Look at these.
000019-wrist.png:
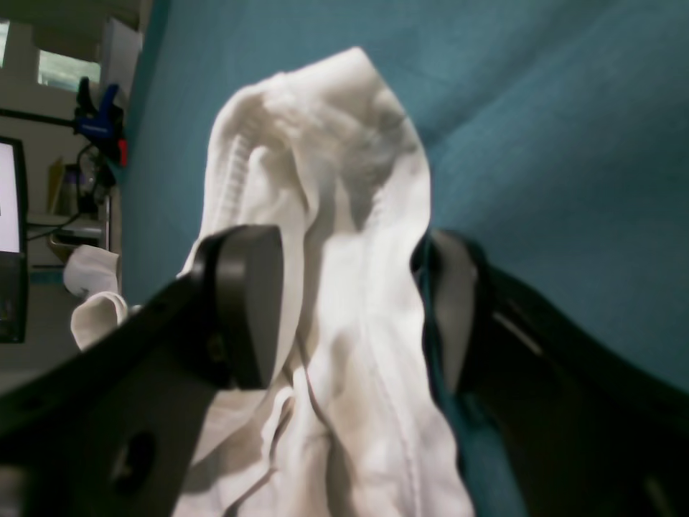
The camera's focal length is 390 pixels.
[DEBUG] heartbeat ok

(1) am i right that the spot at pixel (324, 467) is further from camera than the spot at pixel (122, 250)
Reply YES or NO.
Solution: NO
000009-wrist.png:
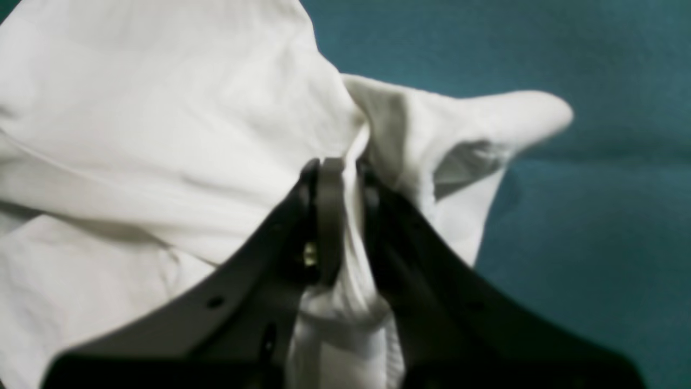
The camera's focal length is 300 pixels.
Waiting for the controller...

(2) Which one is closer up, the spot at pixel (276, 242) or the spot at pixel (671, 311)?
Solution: spot at pixel (276, 242)
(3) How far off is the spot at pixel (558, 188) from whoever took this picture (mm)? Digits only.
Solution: 113
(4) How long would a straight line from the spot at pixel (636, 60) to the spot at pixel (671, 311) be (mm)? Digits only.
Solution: 92
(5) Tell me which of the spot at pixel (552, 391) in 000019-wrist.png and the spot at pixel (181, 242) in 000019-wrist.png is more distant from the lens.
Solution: spot at pixel (181, 242) in 000019-wrist.png
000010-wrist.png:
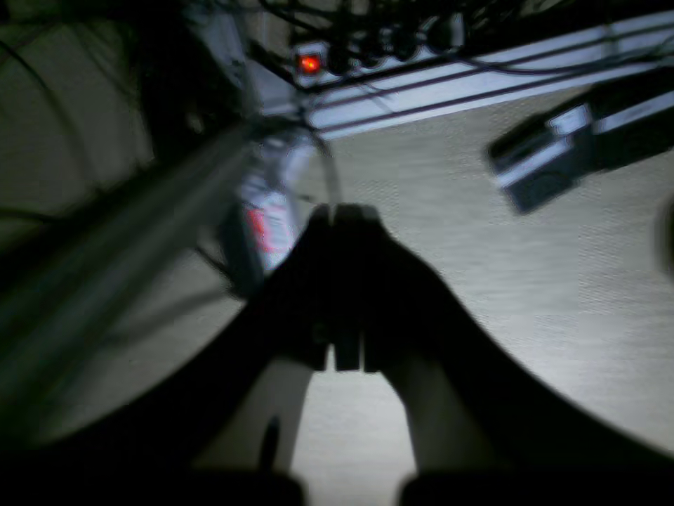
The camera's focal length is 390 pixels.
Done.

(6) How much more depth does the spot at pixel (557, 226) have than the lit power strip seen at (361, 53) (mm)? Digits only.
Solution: 146
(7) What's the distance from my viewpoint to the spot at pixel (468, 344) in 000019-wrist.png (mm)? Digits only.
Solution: 83
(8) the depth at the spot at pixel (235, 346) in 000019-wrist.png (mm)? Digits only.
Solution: 90
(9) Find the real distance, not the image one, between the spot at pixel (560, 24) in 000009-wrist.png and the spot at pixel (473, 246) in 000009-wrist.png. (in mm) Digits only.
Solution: 93
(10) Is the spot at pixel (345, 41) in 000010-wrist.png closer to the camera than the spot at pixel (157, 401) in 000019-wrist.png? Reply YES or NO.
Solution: NO
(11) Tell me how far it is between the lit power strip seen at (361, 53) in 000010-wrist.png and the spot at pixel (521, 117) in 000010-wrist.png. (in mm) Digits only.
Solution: 244
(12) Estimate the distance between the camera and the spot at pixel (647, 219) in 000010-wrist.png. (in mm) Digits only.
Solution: 597
